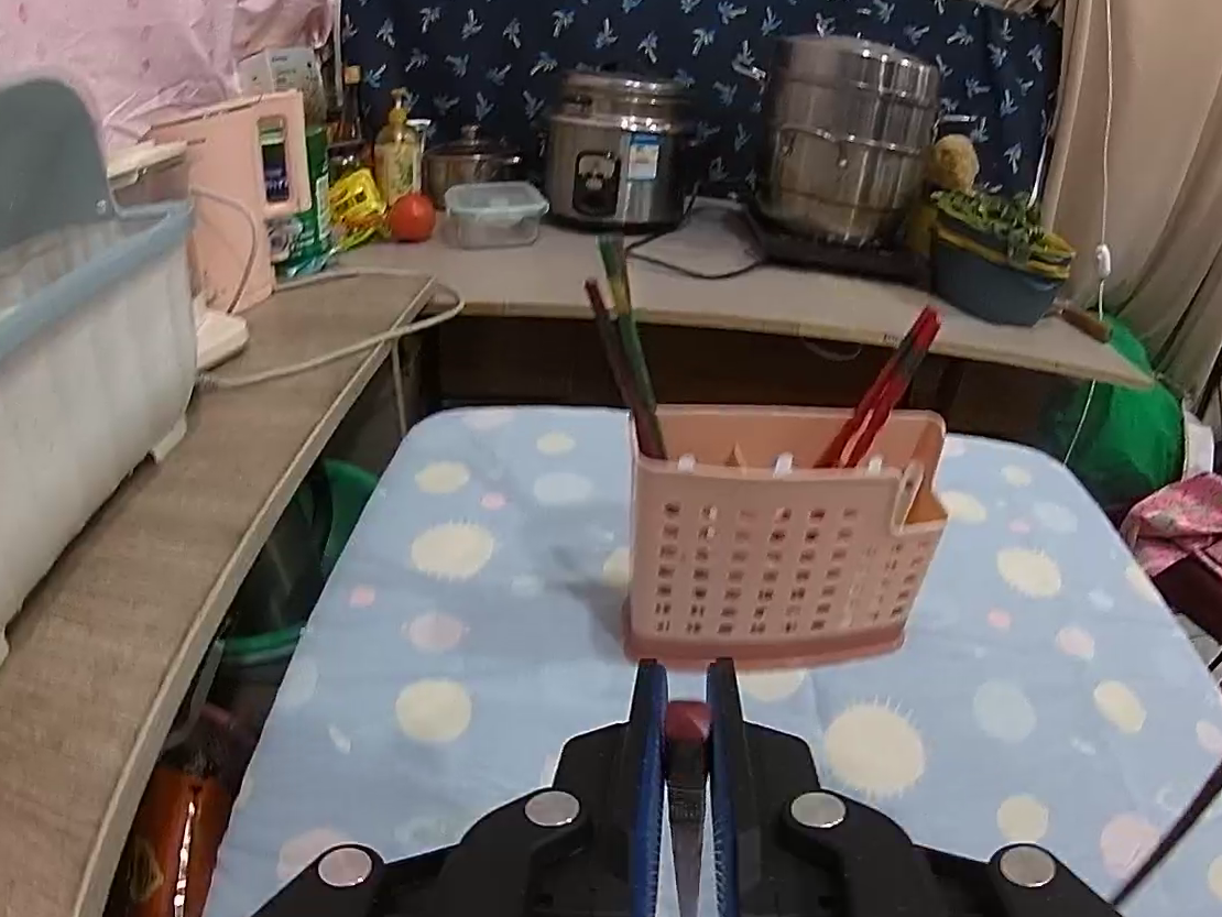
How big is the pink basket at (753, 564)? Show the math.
True size ≈ 15.8 cm
Edges: (782, 665), (791, 409)
Apparent size = √((791 − 782)² + (665 − 409)²) = 256 px
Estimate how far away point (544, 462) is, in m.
0.575
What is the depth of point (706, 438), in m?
0.386
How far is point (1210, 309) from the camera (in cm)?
114.0
